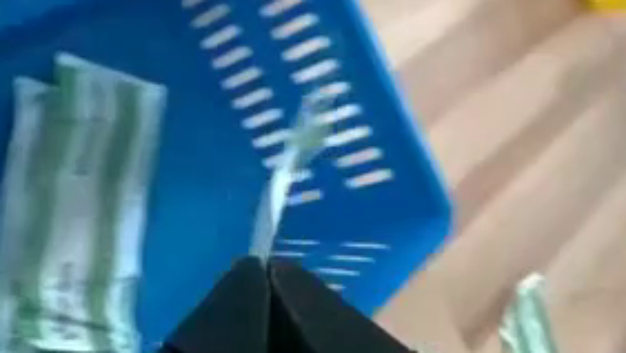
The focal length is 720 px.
Operator: what depth is point (105, 289) at
No need to be exact. Reply in plain English.
Robot: It's about 19 centimeters away.
Operator: Report the depth value at point (624, 49). No need to be exact. Reply in plain English.
Robot: The camera is 43 centimeters from point (624, 49).
Operator: For this image, determine the depth of point (149, 116). No need to be exact. Reply in plain English.
Robot: About 21 centimeters.
Operator: depth from camera for point (609, 160)
No need to be exact. Reply in plain English.
Robot: 40 centimeters.
Operator: How far is point (505, 96) from where the picture was taken? No need to be exact. Reply in plain English.
Robot: I'd say 35 centimeters.
Operator: Hey, which is nearer the camera, point (196, 172) or point (276, 276)? Reply in plain English.
Robot: Point (276, 276) sits closer.
Operator: Based on this photo, what's the distance between point (149, 116) and point (609, 160)? No need to be exact. Reply in plain English.
Robot: Best guess: 28 centimeters.
